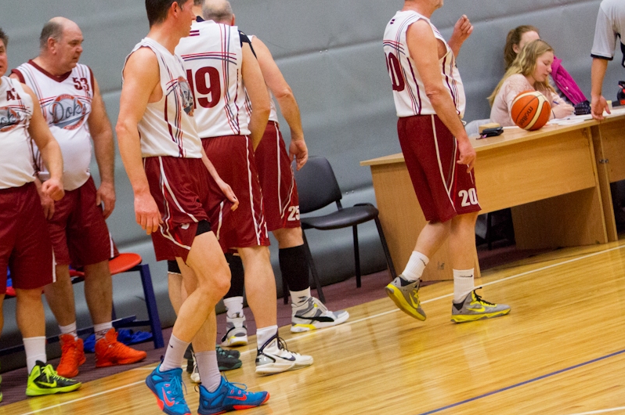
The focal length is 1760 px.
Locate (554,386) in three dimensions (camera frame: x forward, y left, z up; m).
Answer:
(5.48, -0.75, -0.56)

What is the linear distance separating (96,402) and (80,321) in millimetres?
3416

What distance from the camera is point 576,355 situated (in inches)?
244

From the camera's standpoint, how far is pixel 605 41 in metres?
11.7

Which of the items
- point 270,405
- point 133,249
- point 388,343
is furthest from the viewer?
point 133,249

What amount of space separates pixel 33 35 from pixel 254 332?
2674 millimetres

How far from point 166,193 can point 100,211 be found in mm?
3805

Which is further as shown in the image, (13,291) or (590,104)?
(590,104)

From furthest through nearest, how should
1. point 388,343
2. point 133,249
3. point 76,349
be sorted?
point 133,249 > point 76,349 > point 388,343

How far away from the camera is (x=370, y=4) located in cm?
1352

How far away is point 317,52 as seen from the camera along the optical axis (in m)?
13.2

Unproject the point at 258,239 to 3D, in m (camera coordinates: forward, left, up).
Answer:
(7.49, 0.23, -0.14)

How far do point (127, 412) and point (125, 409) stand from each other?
0.14 metres

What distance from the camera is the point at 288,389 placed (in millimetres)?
6896

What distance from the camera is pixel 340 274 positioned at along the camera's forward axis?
12807 mm

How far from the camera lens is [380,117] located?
13.5m

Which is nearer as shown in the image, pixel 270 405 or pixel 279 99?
pixel 270 405

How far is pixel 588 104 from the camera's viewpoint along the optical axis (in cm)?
1283

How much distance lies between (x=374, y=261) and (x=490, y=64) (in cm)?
225

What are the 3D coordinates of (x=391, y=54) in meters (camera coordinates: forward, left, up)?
(8.53, -0.39, 0.74)

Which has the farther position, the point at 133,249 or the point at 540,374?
the point at 133,249

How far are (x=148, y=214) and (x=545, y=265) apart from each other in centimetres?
548

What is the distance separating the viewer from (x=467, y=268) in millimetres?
8308
